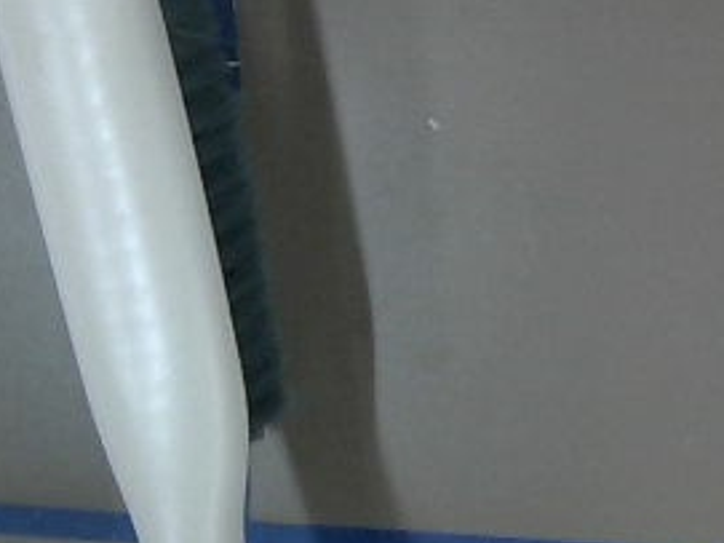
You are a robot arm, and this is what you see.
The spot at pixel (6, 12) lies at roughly 10.4 in from the camera.
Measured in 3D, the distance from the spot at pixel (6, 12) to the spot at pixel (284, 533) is 6.2 in.
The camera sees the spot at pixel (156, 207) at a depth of 10.5 in.
